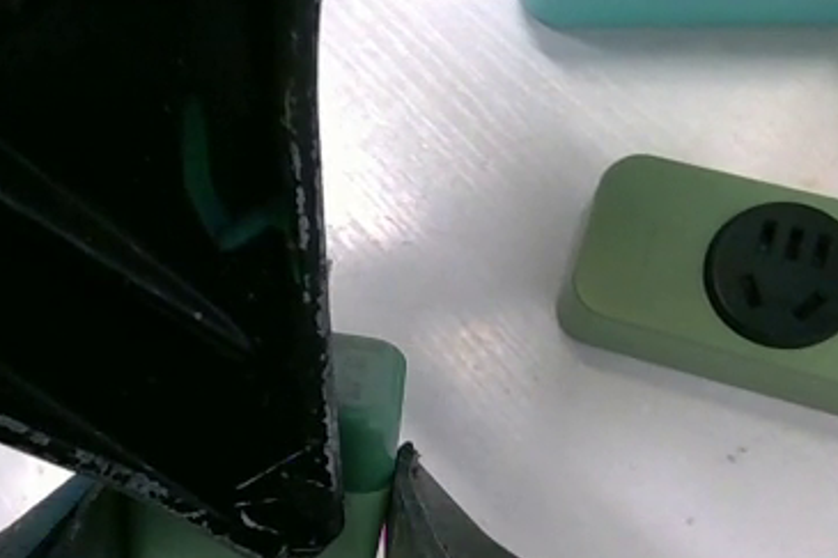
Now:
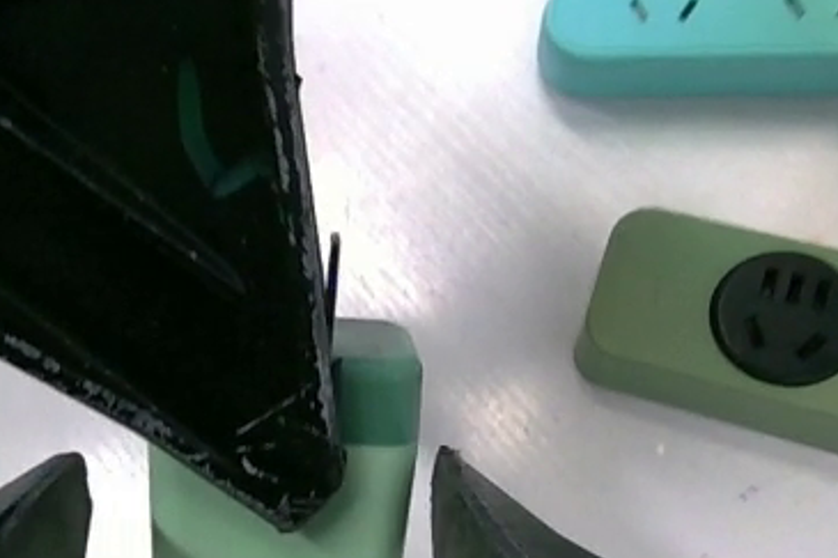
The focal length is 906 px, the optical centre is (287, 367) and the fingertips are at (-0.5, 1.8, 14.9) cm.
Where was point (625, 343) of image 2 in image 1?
[613, 301]
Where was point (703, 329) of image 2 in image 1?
[696, 288]
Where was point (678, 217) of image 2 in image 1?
[671, 164]
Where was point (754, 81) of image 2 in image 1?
[752, 11]
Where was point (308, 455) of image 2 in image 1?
[310, 508]
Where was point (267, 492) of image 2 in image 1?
[266, 544]
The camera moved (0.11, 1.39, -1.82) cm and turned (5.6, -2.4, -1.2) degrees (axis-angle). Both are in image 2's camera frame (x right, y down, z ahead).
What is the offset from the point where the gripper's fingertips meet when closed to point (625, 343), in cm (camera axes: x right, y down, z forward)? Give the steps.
Same point in image 1: (613, 301)
Lens distortion: small
With the camera's turn undone = (613, 301) rotated by (-5.6, 2.4, 1.2) degrees = (656, 397)
Disparity in y = 397 − 343 = 54 px
Pixels from centre = 397 − 367 = 30 px
Depth = (focal length × move down − pixels from centre × move ahead) / disparity = (906 × 1.39 − 30 × (-1.82)) / 54 = (1259.34 − (-54.6)) / 54 = 1313.94 / 54 = 24.3 cm
Right of the camera = (x − centre x) × depth / focal length = (625 − 287) × 24.3 / 906 = 9.1 cm
Down from the camera = (y − centre y) × depth / focal length = (343 − 367) × 24.3 / 906 = -0.6 cm
Offset = (right, down, depth) − fingertips = (9.1, -0.6, 24.3) − (-0.5, 1.8, 14.9) = (9.6, -2.4, 9.4) cm
Between the fingers? no
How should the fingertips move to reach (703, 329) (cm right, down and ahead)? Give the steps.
Same point in image 1: (696, 288)
Lens distortion: small
With the camera's turn undone = (696, 288) rotated by (-5.6, 2.4, 1.2) degrees = (742, 385)
Disparity in y = 385 − 329 = 56 px
Pixels from centre = 385 − 367 = 18 px
Depth = (focal length × move down − pixels from centre × move ahead) / disparity = (906 × 1.39 − 18 × (-1.82)) / 56 = (1259.34 − (-32.76)) / 56 = 1292.1 / 56 = 23.1 cm
Right of the camera = (x − centre x) × depth / focal length = (703 − 287) × 23.1 / 906 = 10.6 cm
Down from the camera = (y − centre y) × depth / focal length = (329 − 367) × 23.1 / 906 = -1.0 cm
Offset = (right, down, depth) − fingertips = (10.6, -1.0, 23.1) − (-0.5, 1.8, 14.9) = (11.1, -2.8, 8.2) cm
Between the fingers? no
